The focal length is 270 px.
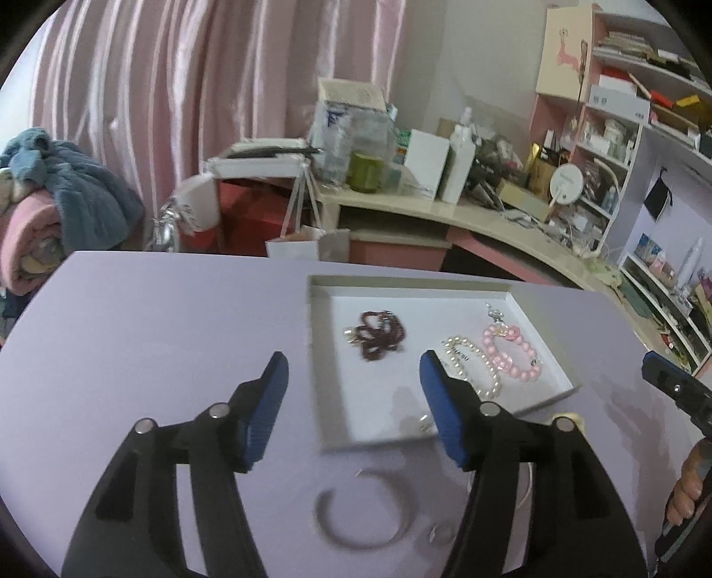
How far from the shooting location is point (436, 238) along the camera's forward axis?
2.483ft

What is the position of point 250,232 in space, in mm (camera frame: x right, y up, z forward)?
(-248, 137, 606)

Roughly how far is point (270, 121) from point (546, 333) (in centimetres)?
91.7

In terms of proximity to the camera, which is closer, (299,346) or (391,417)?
(391,417)

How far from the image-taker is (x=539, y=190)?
89.0 cm

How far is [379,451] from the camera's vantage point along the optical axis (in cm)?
18.5

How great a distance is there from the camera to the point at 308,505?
143 millimetres

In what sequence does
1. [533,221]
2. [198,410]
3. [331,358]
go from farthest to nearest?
[533,221] > [331,358] > [198,410]

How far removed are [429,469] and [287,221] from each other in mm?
551

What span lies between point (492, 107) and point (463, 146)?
47.4 cm

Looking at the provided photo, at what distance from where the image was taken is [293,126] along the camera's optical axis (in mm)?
793

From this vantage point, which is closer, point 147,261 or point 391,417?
point 391,417

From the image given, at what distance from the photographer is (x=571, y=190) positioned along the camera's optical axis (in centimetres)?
71.9

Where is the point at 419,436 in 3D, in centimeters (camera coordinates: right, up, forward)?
(4.8, -10.9, 17.8)

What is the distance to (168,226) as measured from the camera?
61.3 cm

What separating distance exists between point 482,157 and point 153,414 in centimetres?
111.7

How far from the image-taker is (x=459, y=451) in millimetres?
64
